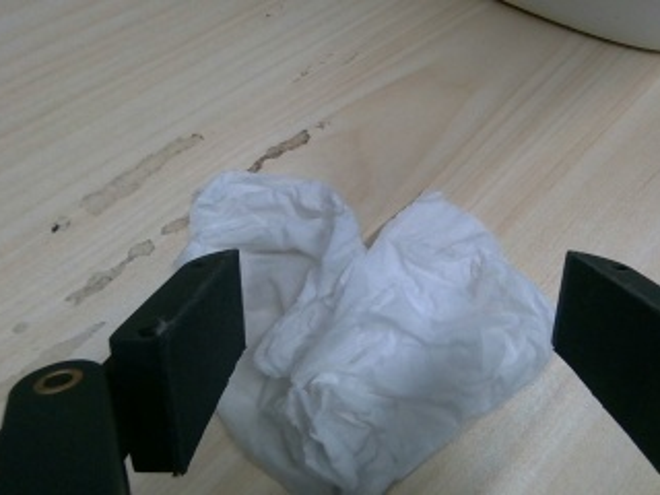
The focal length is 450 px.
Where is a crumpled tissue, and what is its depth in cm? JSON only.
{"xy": [378, 341], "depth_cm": 12.5}
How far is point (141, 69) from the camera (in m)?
0.166
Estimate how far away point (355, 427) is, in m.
0.118
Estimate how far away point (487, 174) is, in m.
0.164
